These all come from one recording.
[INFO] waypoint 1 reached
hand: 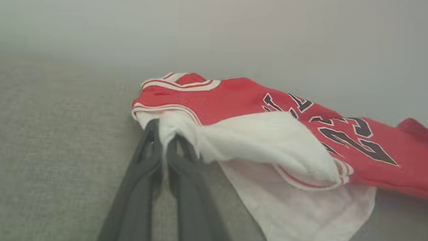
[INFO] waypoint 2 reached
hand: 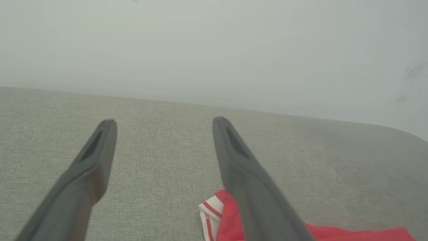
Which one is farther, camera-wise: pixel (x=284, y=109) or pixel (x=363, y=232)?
Pixel (x=284, y=109).

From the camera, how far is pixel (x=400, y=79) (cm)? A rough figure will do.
~80 cm.

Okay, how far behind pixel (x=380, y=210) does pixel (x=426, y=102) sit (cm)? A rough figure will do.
~54 cm.

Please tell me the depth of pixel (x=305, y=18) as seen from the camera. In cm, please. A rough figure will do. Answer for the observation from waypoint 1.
~37 cm.

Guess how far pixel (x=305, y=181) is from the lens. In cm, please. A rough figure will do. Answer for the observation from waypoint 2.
~35 cm.

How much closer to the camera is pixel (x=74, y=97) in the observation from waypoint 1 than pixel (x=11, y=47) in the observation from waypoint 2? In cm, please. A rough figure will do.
26 cm.

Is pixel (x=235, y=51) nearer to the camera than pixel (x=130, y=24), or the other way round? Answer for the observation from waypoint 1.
Pixel (x=130, y=24).

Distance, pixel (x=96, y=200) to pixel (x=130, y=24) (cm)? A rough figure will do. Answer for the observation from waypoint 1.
~27 cm.

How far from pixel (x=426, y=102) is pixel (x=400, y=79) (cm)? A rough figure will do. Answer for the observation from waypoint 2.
~17 cm.

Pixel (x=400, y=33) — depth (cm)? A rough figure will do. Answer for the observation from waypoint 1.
~41 cm.

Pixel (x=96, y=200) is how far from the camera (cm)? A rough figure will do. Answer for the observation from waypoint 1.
~16 cm.

